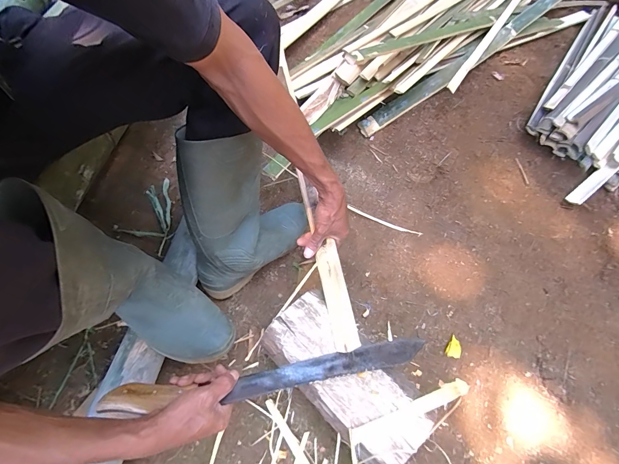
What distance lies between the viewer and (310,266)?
0.690 meters

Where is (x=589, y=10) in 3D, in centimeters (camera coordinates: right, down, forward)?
(93.9, -74.3, 101.4)

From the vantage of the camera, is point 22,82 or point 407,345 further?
point 407,345

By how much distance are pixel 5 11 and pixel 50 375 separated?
1.872ft

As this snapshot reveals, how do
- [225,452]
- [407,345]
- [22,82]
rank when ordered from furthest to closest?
[225,452] > [407,345] > [22,82]

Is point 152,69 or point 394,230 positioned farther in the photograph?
point 394,230

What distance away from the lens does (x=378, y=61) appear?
0.767m

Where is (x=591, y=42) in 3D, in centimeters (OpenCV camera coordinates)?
(88.9, -59.8, 95.4)

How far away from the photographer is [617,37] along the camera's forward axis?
938 millimetres

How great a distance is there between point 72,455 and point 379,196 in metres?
0.662

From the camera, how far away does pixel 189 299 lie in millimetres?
534

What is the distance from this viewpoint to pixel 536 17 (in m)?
0.921

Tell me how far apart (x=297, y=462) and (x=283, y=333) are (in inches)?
8.95

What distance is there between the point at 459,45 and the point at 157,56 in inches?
32.59

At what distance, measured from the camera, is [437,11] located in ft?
2.935

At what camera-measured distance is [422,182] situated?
2.578ft

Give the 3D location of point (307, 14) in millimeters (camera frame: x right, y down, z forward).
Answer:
(-4, -699, 1006)

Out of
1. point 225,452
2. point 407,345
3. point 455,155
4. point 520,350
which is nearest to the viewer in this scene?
point 407,345

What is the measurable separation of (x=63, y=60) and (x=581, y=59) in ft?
4.152

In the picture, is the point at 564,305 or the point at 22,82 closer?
the point at 22,82

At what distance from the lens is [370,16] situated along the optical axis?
0.964 meters

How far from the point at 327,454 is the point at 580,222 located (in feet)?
2.440

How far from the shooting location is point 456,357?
62.3 centimetres
